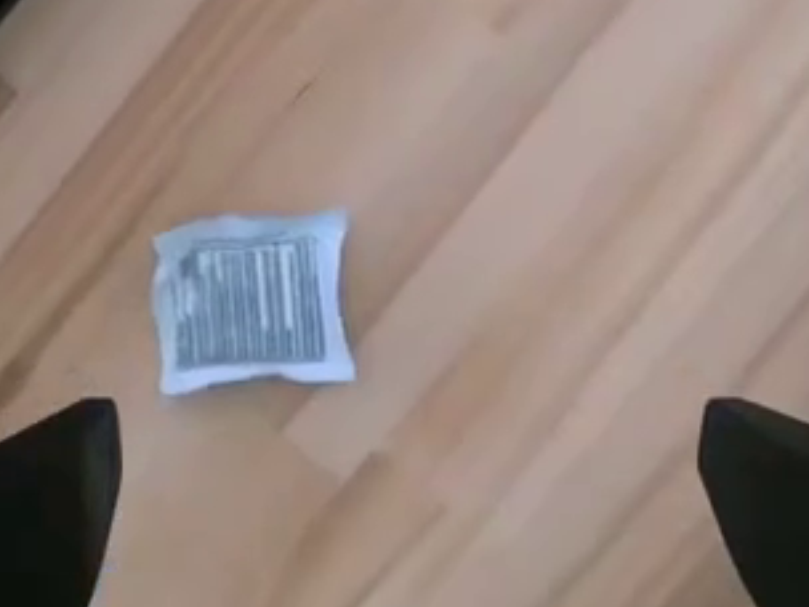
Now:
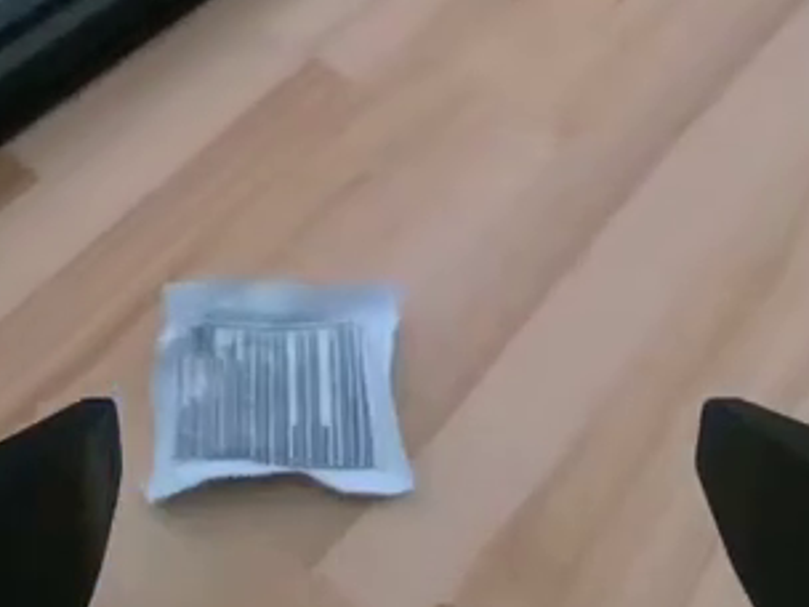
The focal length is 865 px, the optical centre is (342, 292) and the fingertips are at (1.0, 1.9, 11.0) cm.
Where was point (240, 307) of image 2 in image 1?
[216, 235]
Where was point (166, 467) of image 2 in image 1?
[172, 372]
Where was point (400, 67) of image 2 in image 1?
out of view
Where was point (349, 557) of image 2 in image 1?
[310, 424]
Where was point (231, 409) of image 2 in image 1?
[216, 320]
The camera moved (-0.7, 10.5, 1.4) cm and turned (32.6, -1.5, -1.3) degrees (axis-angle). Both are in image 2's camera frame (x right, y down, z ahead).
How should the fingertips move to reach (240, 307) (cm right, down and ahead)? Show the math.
In image 1: (216, 235)
Lens distortion: small
Corrected for the turn = (216, 235) rotated by (-32.6, 1.5, 1.3) degrees = (219, 764)
Disparity in y = 764 - 307 = 457 px
Pixels from centre = 764 - 292 = 472 px
Depth = (focal length * move down - pixels from centre * move ahead) / disparity = (865 * 10.5 - 472 * 1.4) / 457 = (9082.5 - 660.8) / 457 = 8421.7 / 457 = 18.4 cm
Right of the camera = (x - centre x) * depth / focal length = (240 - 342) * 18.4 / 865 = -2.2 cm
Down from the camera = (y - centre y) * depth / focal length = (307 - 292) * 18.4 / 865 = 0.3 cm
Offset = (right, down, depth) - fingertips = (-2.2, 0.3, 18.4) - (1.0, 1.9, 11.0) = (-3.2, -1.6, 7.4) cm
If I closed now, would that point be between the fingertips? no
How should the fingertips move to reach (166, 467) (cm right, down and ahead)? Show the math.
In image 1: (172, 372)
Lens distortion: small
Corrected for the turn = (172, 372) rotated by (-32.6, 1.5, 1.3) degrees = (146, 957)
Disparity in y = 957 - 467 = 490 px
Pixels from centre = 957 - 292 = 665 px
Depth = (focal length * move down - pixels from centre * move ahead) / disparity = (865 * 10.5 - 665 * 1.4) / 490 = (9082.5 - 931) / 490 = 8151.5 / 490 = 16.6 cm
Right of the camera = (x - centre x) * depth / focal length = (166 - 342) * 16.6 / 865 = -3.4 cm
Down from the camera = (y - centre y) * depth / focal length = (467 - 292) * 16.6 / 865 = 3.4 cm
Offset = (right, down, depth) - fingertips = (-3.4, 3.4, 16.6) - (1.0, 1.9, 11.0) = (-4.4, 1.5, 5.6) cm
If I closed now, would that point be between the fingertips? no
